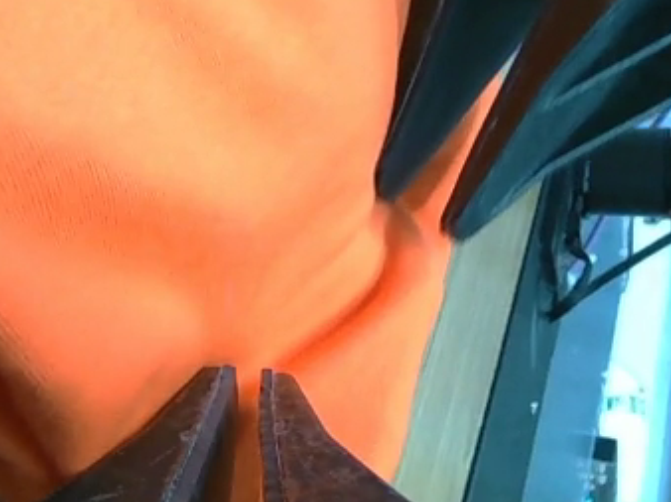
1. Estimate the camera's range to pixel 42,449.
Roughly 10 cm.
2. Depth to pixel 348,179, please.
Maybe 17 cm.
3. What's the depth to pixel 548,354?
It's 55 cm away.
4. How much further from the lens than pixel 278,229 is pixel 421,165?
Depth difference is 4 cm.
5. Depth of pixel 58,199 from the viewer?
It's roughly 10 cm from the lens.
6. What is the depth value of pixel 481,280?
Roughly 36 cm.
